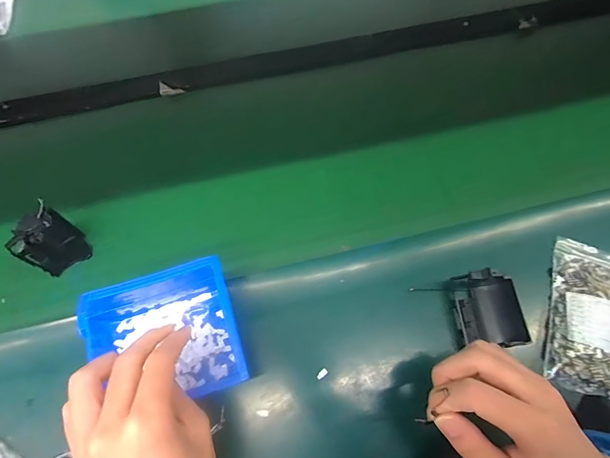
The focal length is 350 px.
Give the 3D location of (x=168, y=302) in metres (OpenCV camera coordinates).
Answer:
(-0.141, 0.074, 0.349)

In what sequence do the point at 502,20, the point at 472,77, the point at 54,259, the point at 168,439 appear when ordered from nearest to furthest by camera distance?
the point at 168,439 → the point at 54,259 → the point at 502,20 → the point at 472,77

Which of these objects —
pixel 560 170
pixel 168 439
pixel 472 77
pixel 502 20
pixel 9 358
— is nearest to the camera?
pixel 168 439

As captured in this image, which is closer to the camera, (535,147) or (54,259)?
(54,259)

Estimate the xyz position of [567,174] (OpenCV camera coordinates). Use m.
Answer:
(0.746, -0.156, 1.033)

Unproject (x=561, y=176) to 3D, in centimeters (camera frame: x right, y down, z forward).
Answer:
(74.1, -15.4, 105.0)

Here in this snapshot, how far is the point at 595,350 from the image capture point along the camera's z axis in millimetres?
337

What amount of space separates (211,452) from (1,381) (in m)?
0.243

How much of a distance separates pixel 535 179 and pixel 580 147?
0.650ft

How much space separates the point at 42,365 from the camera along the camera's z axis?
325mm

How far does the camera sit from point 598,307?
35.3 cm

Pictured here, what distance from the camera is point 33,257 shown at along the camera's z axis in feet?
1.154

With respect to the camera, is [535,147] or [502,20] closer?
[502,20]

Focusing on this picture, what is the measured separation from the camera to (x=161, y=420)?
198 millimetres

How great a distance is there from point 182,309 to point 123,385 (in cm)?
13.2

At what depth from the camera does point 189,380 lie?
0.322m

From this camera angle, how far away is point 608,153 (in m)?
0.878

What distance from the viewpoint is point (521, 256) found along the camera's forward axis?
1.269 ft

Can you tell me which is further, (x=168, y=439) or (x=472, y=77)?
(x=472, y=77)

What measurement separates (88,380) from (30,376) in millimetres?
171

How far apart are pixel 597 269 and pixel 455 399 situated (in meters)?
0.264

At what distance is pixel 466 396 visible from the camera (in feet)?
0.759

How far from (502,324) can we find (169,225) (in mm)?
391
